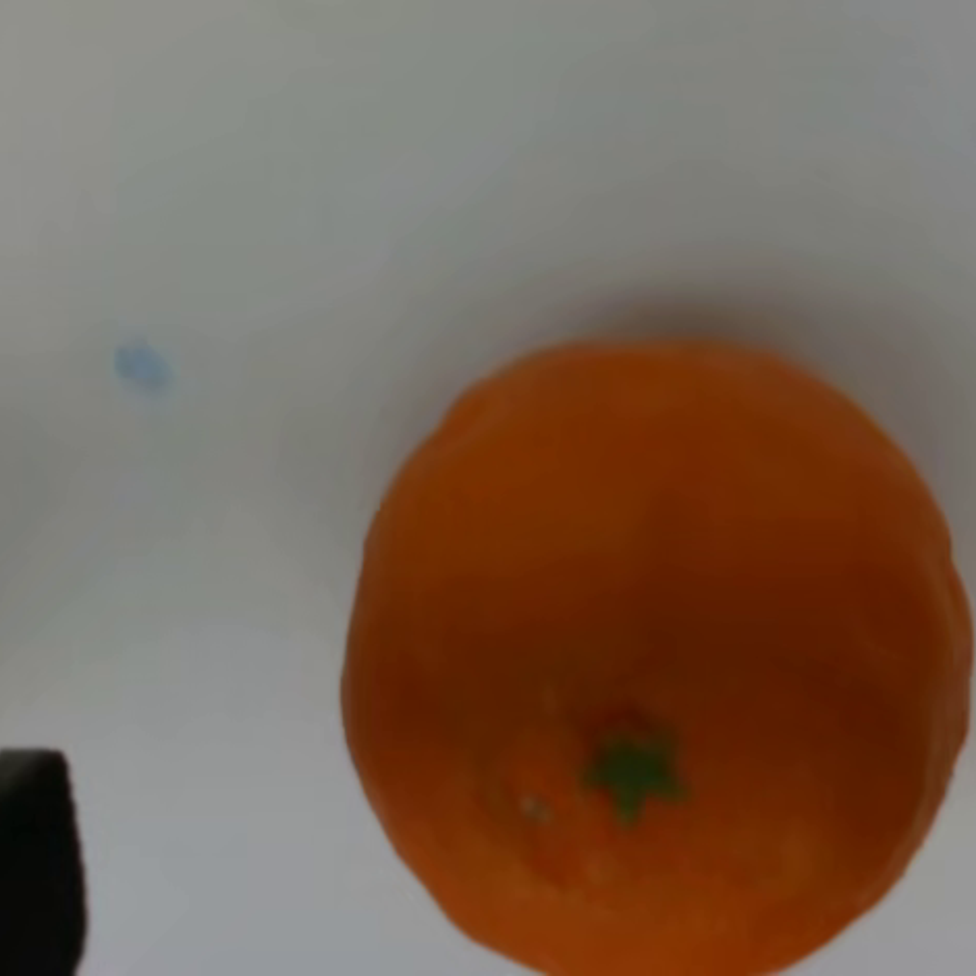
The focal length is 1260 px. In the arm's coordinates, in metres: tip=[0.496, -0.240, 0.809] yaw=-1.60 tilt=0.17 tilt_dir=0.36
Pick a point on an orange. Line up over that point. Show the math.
Orange: at (661, 646)
Going straight down, the gripper lands at: (544, 737)
Gap right in the image ≈ 0.013 m
Gap up in the image ≈ 0.010 m
Image right, in the arm's axes = (cos(yaw), sin(yaw)) = (cos(-1.60), sin(-1.60)) = (-0.029, -1.000)
Image up, in the arm's axes = (-sin(yaw), cos(yaw)) = (1.000, -0.029)
Move = gap right × image right + gap up × image up = 0.013 × (-0.029, -1.000) + 0.010 × (1.000, -0.029) = (0.010, -0.013) m
Target = tip + move = (0.496, -0.240) + (0.010, -0.013) = (0.506, -0.253) m
Distance to move = √(0.010² + (-0.013)²) = 0.016 m
Lined up already (within 0.02 m)? 0.016 < 0.02, so yes
